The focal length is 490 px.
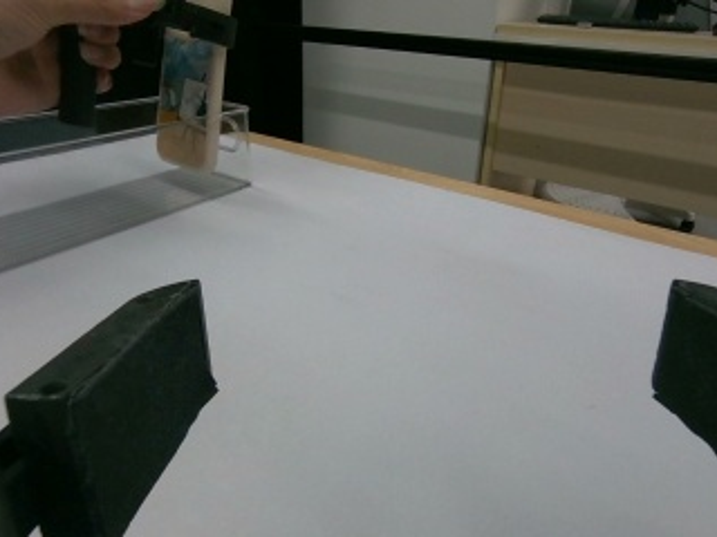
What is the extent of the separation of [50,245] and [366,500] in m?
0.30

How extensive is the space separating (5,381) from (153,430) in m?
0.22

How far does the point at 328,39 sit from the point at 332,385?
130.3cm

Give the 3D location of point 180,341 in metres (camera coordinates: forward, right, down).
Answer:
(0.081, -0.029, 0.012)

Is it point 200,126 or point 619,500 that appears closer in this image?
point 619,500

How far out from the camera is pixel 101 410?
0.06 metres

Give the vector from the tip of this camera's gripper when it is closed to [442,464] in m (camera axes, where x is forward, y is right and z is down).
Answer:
(0.083, 0.019, 0.073)

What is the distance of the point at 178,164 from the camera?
43.8 cm

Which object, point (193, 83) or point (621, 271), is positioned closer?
point (621, 271)

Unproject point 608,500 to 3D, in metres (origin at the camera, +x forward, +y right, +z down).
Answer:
(0.179, 0.095, 0.088)

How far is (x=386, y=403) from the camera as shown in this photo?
22.5 centimetres

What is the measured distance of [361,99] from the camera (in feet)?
5.54

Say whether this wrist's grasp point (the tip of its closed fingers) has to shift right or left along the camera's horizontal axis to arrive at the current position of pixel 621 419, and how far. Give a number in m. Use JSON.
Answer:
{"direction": "right", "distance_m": 0.105}

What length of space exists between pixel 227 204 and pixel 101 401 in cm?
39.5

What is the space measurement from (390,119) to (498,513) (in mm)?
1589

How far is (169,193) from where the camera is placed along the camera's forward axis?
1.440 feet

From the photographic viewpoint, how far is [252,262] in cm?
34.3

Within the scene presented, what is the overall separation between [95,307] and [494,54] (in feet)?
3.46

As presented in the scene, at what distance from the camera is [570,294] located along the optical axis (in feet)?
1.01

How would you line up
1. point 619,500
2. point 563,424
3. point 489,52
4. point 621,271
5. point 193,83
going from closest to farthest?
point 619,500
point 563,424
point 621,271
point 193,83
point 489,52

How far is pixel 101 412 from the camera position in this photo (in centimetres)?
6.2

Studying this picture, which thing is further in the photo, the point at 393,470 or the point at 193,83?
the point at 193,83

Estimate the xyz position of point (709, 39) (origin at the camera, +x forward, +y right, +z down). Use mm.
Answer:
(1086, 822, -539)

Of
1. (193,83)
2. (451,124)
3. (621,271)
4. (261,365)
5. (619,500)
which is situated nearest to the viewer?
(619,500)

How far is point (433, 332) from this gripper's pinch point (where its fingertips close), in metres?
0.17

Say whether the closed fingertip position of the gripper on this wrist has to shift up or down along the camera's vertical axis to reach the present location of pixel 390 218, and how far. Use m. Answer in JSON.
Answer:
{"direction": "up", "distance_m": 0.050}

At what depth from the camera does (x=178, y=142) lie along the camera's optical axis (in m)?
0.43
